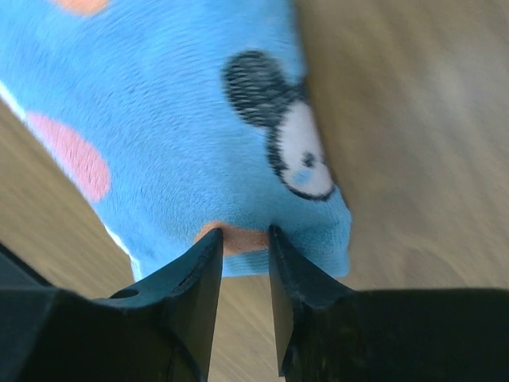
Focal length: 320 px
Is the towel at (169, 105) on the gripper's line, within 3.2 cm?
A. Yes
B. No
B
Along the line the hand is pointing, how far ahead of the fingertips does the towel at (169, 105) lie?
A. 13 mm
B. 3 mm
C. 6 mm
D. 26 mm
D
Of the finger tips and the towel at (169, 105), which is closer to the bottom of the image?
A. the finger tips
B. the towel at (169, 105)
A
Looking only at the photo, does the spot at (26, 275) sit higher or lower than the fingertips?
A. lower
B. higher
A
